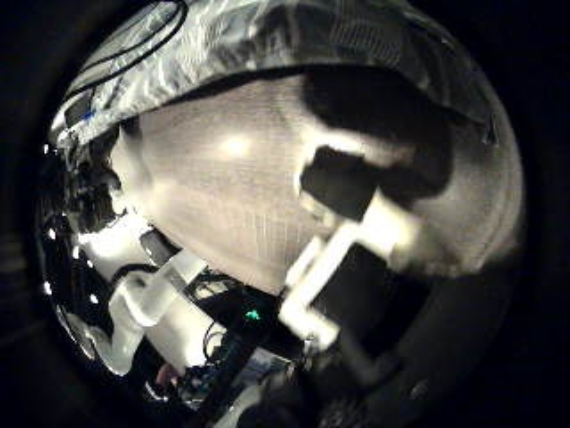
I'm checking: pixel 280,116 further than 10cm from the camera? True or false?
False
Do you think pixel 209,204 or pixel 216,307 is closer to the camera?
Pixel 209,204
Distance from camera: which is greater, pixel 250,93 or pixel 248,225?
Pixel 248,225
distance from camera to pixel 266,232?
11.3cm
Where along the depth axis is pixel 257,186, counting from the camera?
9.3cm
